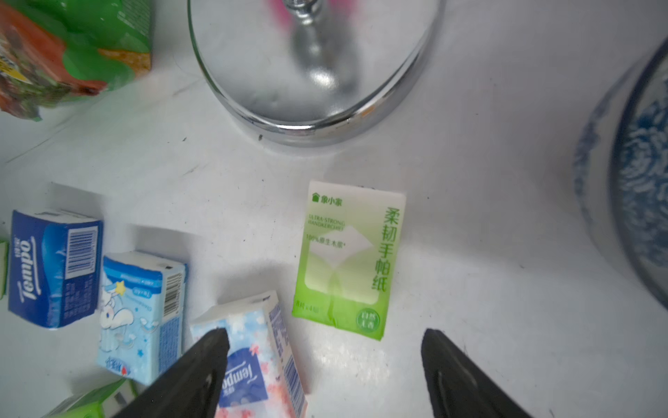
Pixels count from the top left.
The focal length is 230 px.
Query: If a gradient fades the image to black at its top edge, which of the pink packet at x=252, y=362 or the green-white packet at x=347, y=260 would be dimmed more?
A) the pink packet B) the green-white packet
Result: B
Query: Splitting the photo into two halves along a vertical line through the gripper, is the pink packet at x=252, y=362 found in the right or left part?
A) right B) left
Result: B
